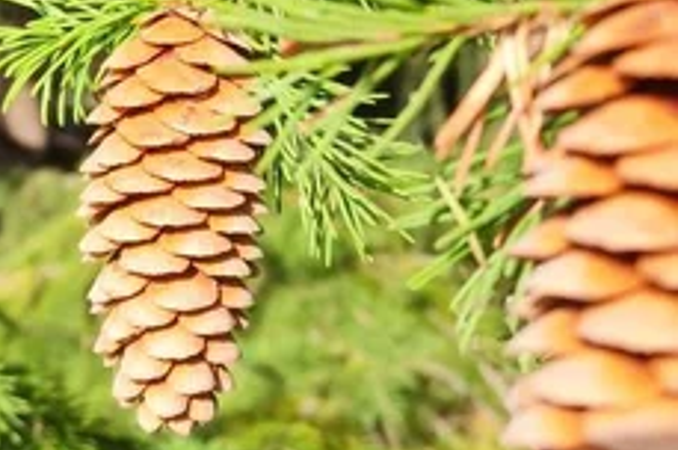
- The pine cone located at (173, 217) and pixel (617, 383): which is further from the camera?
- the pine cone located at (173, 217)
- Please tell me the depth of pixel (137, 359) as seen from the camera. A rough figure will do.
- approx. 47 centimetres
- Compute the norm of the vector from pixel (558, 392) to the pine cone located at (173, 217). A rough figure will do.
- approx. 14 centimetres
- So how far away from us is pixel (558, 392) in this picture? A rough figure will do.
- approx. 36 centimetres
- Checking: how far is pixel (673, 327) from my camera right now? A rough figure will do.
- approx. 35 centimetres
